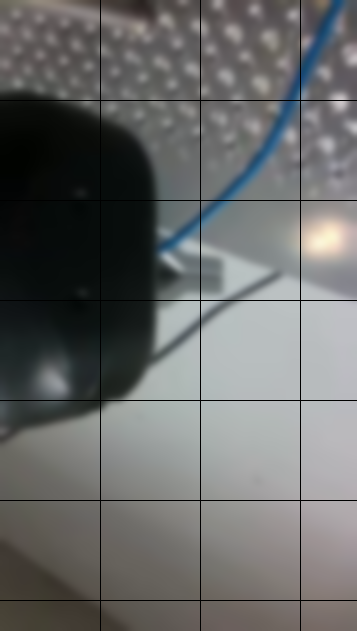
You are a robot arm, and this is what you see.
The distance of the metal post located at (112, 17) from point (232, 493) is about one hundred thirty-six centimetres.
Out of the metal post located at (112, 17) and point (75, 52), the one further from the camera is point (75, 52).
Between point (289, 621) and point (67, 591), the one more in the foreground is point (289, 621).
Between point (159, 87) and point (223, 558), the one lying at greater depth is point (223, 558).
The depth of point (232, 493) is one hundred thirty-eight centimetres.
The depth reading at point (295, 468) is one hundred twenty-five centimetres.
